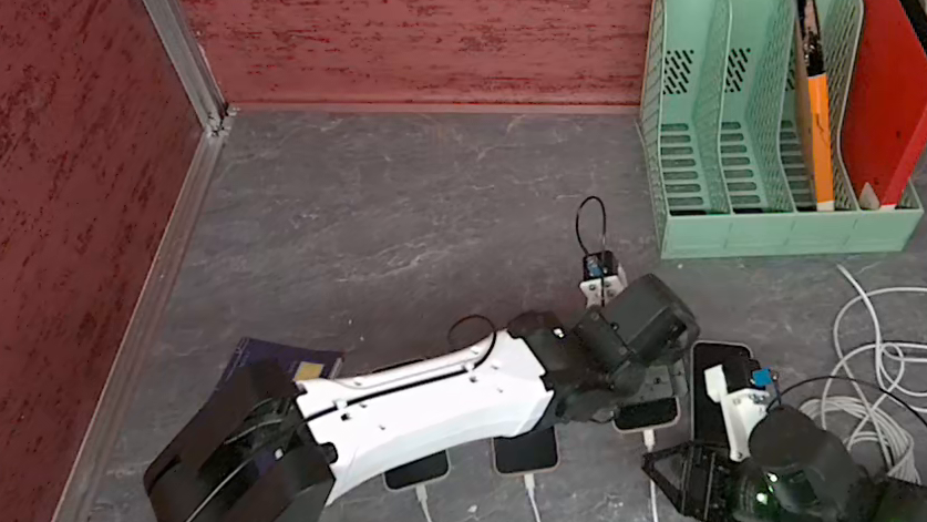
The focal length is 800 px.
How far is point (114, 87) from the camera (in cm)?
101.4
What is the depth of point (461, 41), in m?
1.171
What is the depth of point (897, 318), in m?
1.014
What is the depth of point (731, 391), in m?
0.754
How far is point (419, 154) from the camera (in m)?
1.181
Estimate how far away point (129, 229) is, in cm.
105.0
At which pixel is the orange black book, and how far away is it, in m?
(815, 99), 0.864 m
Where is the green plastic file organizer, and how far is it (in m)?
(727, 164), 1.156 m
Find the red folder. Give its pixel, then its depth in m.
(904, 102), 0.866 m
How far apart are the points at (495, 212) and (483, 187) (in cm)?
4.9
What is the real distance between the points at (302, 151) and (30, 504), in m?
0.545
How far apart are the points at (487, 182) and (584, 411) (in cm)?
57.2
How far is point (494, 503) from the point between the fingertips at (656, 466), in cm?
18.6
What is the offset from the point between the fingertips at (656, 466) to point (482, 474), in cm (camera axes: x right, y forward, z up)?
-18.2, 7.4, -3.6
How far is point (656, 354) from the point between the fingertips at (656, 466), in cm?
20.2
